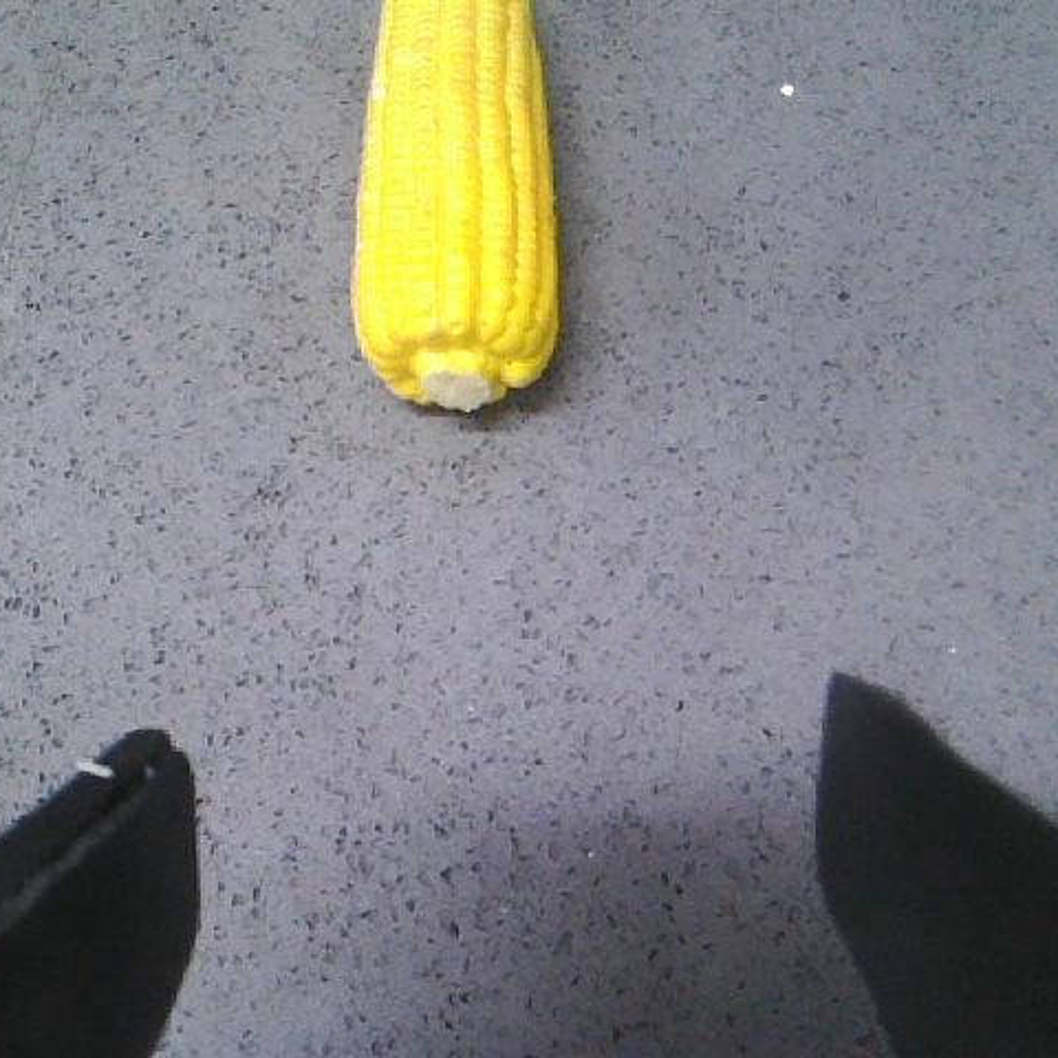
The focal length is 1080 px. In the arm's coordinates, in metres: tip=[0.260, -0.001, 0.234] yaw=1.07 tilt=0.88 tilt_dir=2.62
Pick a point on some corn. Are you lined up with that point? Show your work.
Corn: pixel (459, 247)
Where the gripper would land if lowered vertically: (508, 960)
Error right in the image ≈ -0.008 m
Error up in the image ≈ 0.148 m
Image right, in the arm's axes = (cos(yaw), sin(yaw)) = (cos(1.07), sin(1.07)) = (0.480, 0.877)
Image up, in the arm's axes = (-sin(yaw), cos(yaw)) = (-0.877, 0.480)
Move = error right × image right + error up × image up = -0.008 × (0.480, 0.877) + 0.148 × (-0.877, 0.480) = (-0.134, 0.064) m
Goal = tip + move = (0.260, -0.001) + (-0.134, 0.064) = (0.126, 0.063) m
Distance to move = √((-0.134)² + 0.064²) = 0.148 m
Lined up (within 0.02 m)? 0.148 ≥ 0.02, so no
